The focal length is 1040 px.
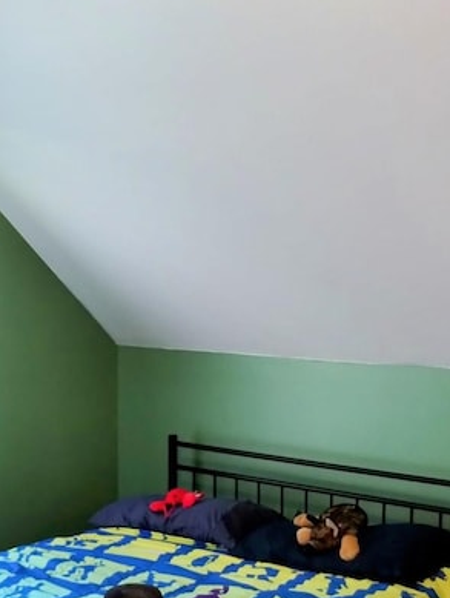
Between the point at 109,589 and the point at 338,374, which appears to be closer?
the point at 109,589

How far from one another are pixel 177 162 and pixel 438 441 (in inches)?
59.7

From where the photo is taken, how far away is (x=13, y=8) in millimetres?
3405

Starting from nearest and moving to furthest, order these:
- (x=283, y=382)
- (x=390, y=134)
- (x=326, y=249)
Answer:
(x=390, y=134)
(x=326, y=249)
(x=283, y=382)

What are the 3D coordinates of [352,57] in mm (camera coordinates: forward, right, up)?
(3007, 349, 661)

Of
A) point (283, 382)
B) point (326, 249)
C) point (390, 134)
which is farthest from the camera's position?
point (283, 382)

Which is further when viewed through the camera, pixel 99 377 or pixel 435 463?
pixel 99 377

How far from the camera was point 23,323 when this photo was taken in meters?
4.74

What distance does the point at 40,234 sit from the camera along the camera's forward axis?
4.63m

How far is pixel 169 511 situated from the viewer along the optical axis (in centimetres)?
442

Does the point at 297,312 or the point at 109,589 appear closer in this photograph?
the point at 109,589

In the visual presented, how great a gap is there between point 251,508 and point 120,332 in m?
1.23

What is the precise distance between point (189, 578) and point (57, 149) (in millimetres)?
1699

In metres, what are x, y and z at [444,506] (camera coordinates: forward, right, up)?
(4.14, 0.87, -0.82)

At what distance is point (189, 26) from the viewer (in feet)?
10.4

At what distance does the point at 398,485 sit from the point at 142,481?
1424 millimetres

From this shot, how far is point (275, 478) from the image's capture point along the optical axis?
4609 millimetres

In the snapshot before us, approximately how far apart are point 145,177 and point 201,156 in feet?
1.07

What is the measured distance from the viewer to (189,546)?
4196 millimetres

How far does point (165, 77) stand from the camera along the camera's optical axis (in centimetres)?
340

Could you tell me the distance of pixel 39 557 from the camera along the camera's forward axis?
13.2ft

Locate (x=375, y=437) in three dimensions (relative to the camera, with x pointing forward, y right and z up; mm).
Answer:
(4328, 621, -574)

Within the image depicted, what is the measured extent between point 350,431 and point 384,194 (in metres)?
1.29
